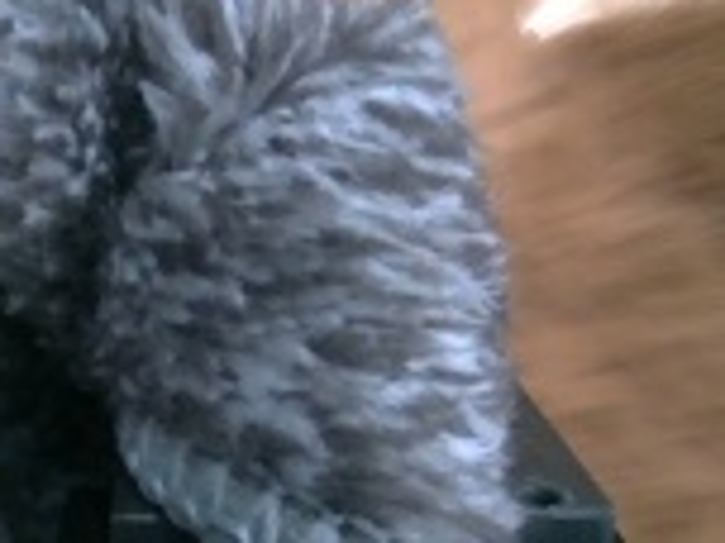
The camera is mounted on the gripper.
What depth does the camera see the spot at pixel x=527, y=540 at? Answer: About 8.0 centimetres
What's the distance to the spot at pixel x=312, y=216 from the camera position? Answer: About 8.5 centimetres
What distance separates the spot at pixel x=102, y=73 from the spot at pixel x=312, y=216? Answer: About 2.5 centimetres
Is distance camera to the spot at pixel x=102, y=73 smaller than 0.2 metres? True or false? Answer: True
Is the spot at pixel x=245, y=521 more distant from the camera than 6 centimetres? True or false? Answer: True
